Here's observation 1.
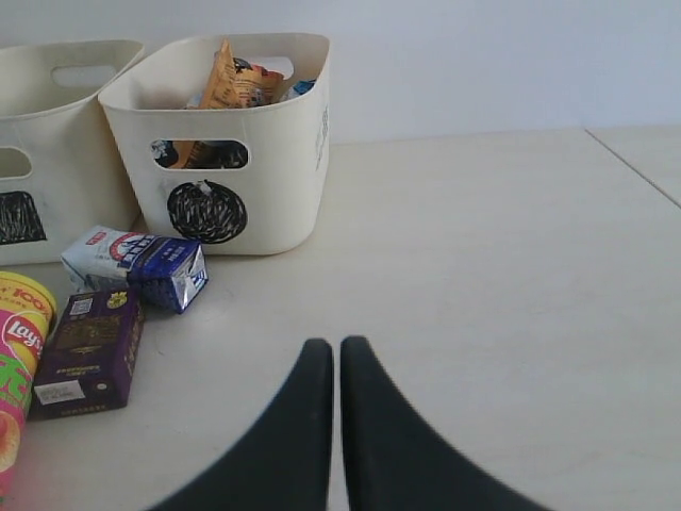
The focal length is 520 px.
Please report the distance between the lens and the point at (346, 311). 41.5 cm
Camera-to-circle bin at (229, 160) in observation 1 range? 44.3 cm
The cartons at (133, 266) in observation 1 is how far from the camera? 39.9 cm
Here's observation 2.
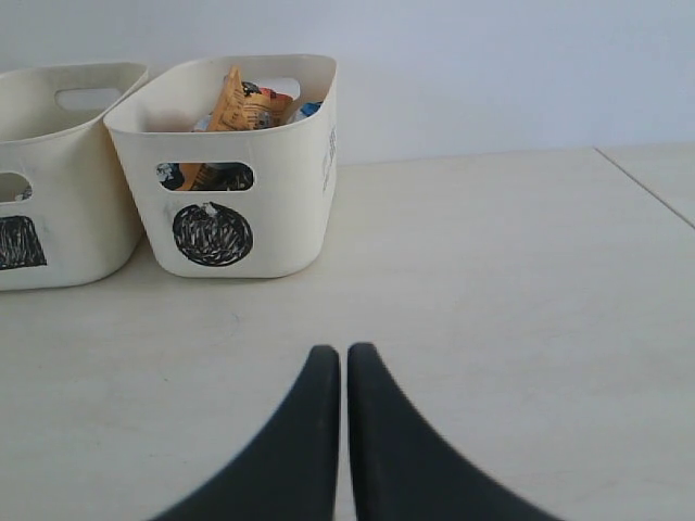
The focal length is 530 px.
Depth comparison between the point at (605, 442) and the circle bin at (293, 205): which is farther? the circle bin at (293, 205)
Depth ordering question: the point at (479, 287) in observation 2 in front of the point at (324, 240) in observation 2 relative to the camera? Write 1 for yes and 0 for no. 1
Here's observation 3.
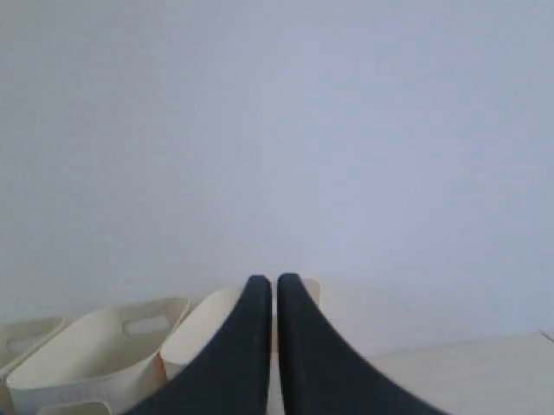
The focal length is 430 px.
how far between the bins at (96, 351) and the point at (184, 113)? 39.8 cm
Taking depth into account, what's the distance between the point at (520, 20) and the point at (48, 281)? 83.1 cm
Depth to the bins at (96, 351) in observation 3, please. 67.6 cm
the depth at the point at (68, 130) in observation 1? 41.5 cm
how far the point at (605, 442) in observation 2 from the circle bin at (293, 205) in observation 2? 27.6 cm
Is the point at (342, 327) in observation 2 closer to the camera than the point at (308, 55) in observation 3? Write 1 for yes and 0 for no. 1
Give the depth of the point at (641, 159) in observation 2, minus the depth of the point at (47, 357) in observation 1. 33.1 cm
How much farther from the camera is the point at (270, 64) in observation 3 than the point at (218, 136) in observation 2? 25.2 cm
